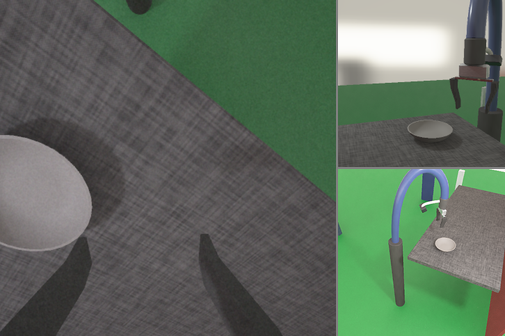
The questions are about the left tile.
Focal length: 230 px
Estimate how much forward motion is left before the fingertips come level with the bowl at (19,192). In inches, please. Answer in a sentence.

In the gripper's forward direction, the gap from the tips to the bowl at (19,192) measures 3.8in.

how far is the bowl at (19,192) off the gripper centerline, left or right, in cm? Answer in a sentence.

The side-to-side move that centers the gripper on the bowl at (19,192) is 13.6cm left.

